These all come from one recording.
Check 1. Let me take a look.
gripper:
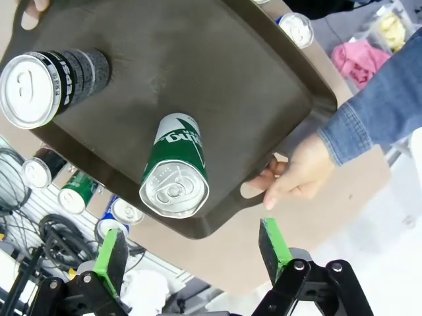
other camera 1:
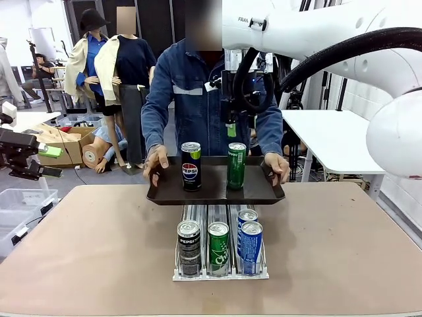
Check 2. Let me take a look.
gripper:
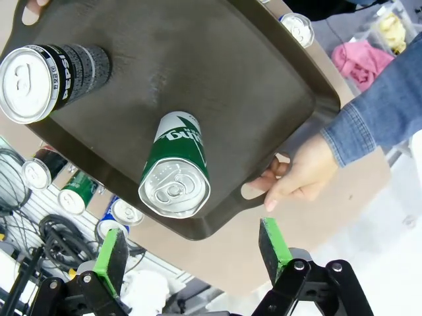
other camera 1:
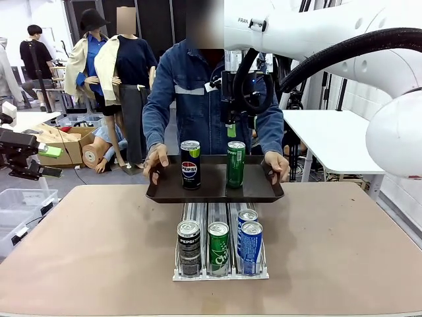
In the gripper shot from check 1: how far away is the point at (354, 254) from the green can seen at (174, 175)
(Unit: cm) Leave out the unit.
169.1

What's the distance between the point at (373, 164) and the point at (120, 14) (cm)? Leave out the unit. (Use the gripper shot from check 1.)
62.7

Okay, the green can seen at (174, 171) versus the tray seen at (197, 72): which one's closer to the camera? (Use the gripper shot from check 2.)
green can

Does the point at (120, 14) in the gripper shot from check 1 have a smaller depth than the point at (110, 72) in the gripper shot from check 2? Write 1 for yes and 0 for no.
1

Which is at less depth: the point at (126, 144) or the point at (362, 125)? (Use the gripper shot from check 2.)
point at (362, 125)

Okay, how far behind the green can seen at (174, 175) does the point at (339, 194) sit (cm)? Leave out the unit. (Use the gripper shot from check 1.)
36.9

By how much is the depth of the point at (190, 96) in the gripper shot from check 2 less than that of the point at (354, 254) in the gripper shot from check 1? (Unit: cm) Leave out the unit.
108.9

